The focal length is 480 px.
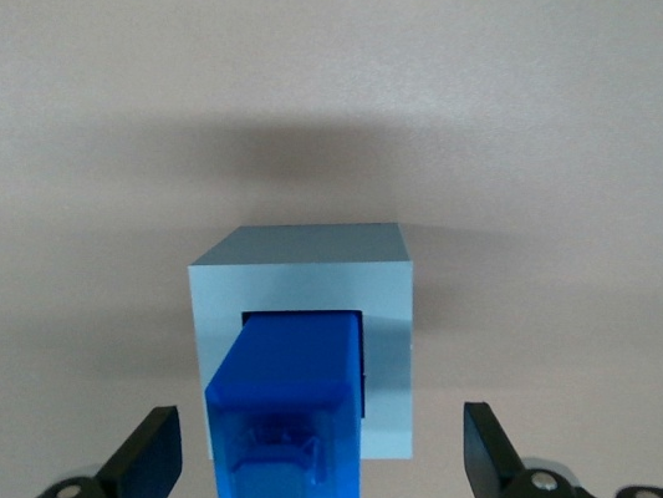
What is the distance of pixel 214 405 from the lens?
138 mm

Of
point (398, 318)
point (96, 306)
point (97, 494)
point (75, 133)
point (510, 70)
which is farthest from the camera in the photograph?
point (96, 306)

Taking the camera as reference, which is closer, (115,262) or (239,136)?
(239,136)

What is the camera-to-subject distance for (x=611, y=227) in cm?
25.8

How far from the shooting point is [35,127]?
0.884 feet

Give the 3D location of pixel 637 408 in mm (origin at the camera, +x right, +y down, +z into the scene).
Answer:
(184, 96, 279)

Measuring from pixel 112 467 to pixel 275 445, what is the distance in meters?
0.040

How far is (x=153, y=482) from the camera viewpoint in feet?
0.405

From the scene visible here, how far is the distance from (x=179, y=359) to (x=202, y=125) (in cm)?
13.8

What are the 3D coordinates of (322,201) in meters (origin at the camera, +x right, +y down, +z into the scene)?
(-0.005, -0.027, 0.267)

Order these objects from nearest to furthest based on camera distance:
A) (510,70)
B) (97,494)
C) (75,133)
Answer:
(97,494), (510,70), (75,133)

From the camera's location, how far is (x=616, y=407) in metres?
0.279

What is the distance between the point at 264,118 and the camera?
259 mm

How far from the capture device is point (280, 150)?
262 millimetres

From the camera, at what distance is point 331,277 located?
193 mm

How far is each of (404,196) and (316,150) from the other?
0.055 m

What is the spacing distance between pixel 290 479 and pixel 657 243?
242 mm

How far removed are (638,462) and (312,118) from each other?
0.284 metres

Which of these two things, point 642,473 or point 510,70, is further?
point 642,473

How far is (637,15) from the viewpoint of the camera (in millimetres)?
235

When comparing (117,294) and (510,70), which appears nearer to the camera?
(510,70)

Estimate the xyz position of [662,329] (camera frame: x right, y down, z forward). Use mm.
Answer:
(192, 47, 268)

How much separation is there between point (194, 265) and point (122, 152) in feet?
0.366
